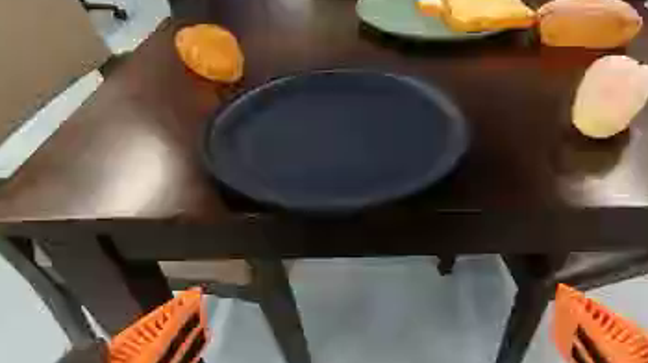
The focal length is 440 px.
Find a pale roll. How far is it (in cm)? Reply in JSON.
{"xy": [613, 95], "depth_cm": 41.5}
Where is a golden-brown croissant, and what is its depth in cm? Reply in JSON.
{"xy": [211, 52], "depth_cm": 52.1}
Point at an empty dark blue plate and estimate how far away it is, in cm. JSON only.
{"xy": [336, 139], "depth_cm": 42.0}
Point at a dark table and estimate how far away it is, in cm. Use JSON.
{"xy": [511, 186], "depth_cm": 38.0}
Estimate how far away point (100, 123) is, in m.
0.46
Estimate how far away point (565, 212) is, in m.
0.36
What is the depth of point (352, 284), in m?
1.20
